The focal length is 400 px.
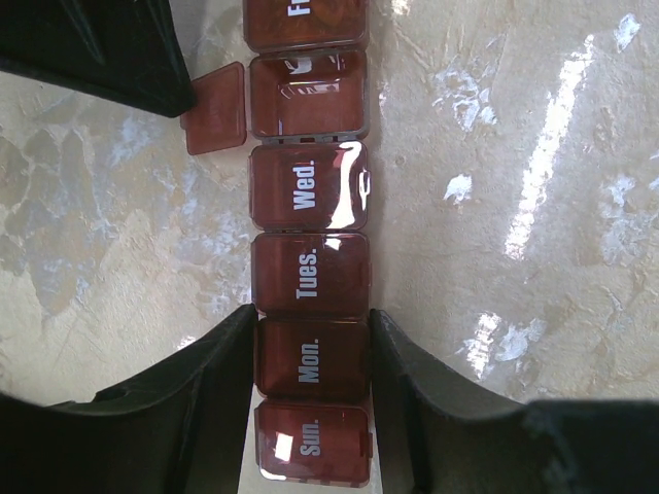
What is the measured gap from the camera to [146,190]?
165mm

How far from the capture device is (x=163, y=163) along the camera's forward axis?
16.3 cm

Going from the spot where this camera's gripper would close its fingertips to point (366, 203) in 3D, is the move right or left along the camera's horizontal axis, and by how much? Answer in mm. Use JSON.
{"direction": "right", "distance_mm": 18}

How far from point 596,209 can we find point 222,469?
138 millimetres

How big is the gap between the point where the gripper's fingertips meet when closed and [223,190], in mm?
61

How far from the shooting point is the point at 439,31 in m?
0.14

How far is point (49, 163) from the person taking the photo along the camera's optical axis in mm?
173

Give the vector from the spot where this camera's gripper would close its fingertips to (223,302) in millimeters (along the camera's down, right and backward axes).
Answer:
(-3, -38, -16)

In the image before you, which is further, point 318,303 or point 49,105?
point 49,105

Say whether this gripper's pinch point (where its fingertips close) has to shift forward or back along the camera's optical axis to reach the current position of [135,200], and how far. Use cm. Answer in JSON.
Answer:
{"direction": "forward", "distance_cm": 1.9}

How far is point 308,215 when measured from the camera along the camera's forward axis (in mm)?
128

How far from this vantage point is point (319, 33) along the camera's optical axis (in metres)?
0.12

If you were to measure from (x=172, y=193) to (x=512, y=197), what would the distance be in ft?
0.43

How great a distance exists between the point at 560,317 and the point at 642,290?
0.03 m

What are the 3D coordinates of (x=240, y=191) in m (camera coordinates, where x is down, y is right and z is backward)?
(-0.023, -0.038, -0.157)

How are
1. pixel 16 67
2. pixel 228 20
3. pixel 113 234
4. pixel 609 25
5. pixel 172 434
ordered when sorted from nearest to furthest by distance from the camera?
pixel 172 434, pixel 16 67, pixel 609 25, pixel 228 20, pixel 113 234

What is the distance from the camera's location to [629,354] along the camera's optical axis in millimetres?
137

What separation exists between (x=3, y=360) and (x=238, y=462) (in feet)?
0.51

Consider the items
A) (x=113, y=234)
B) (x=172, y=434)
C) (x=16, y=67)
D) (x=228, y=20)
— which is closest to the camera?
(x=172, y=434)

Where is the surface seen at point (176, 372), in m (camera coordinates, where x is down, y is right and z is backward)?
(0.026, -0.034, -0.085)

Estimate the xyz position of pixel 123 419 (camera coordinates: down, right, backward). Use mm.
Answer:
(22, -28, -51)

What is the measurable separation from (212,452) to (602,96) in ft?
0.51

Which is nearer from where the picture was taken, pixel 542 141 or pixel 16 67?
pixel 16 67

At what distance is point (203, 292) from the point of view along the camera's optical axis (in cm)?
16.6

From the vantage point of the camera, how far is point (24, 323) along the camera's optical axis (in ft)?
0.61

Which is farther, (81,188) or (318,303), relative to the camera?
(81,188)
